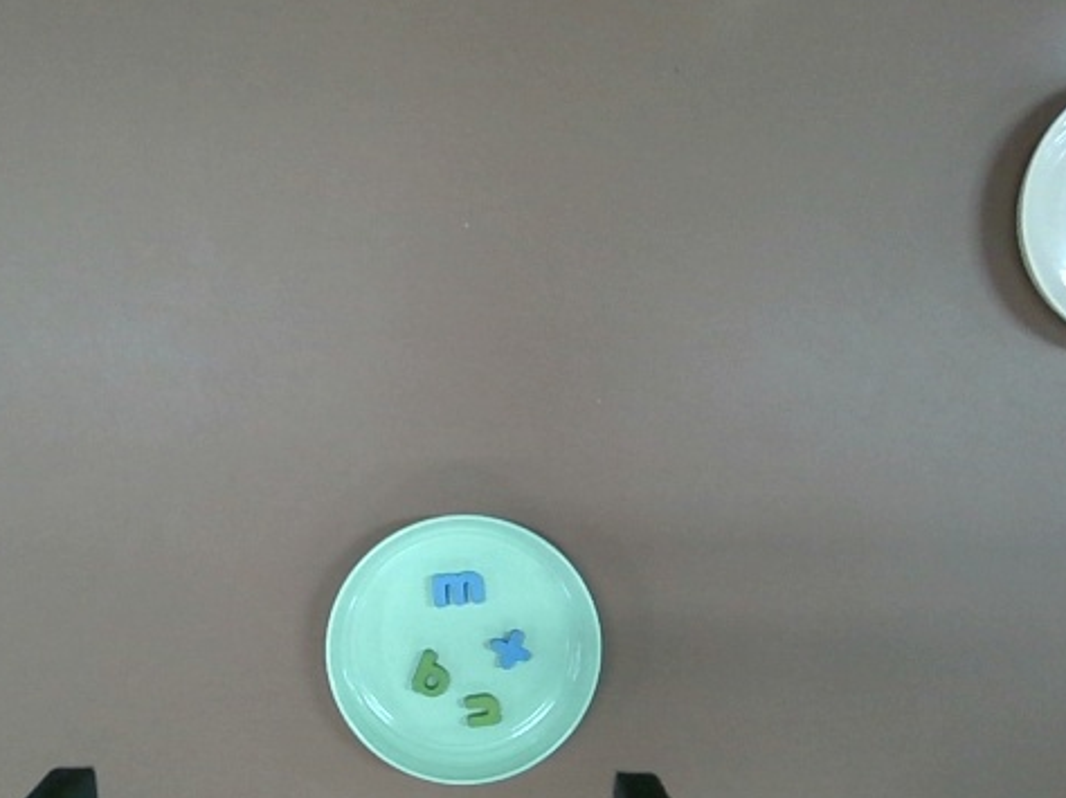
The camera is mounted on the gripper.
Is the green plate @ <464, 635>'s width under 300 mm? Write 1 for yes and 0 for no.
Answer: 1
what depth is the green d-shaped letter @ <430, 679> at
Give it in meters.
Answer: Approximately 0.651 m.
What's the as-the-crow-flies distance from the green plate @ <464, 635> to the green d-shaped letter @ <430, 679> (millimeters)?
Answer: Approximately 42 mm.
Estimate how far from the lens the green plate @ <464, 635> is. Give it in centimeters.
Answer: Approximately 65.1 cm.
